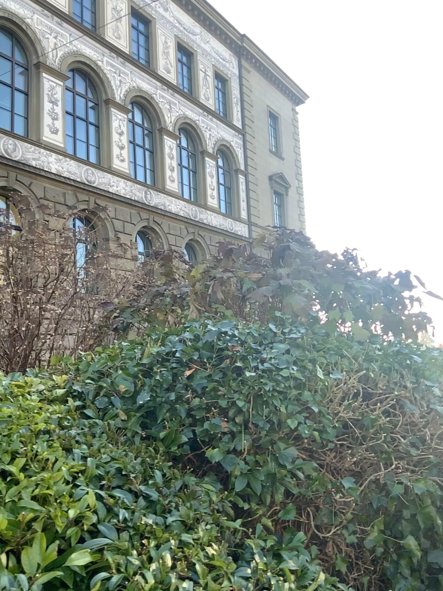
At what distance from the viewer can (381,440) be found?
2064 mm

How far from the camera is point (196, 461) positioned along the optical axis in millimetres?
1766

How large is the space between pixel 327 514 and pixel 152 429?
0.76 metres

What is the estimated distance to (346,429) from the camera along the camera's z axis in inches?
82.0

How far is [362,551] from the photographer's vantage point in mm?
1891

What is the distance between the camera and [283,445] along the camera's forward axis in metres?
1.82

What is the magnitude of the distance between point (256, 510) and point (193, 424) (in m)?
0.39

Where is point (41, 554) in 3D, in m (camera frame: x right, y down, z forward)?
(-0.40, 0.59, 1.09)

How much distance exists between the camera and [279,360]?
2.00 meters

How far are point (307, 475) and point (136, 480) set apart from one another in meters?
0.67

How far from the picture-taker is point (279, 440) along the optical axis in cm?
185

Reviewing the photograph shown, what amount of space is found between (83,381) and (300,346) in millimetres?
960

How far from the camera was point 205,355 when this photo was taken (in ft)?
6.58

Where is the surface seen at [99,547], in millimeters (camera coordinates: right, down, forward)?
(-293, 622, 1180)

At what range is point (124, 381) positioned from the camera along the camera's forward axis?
1.92 metres

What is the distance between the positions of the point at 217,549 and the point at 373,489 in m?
0.87

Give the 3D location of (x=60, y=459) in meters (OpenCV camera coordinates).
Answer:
(-0.46, 0.49, 1.41)
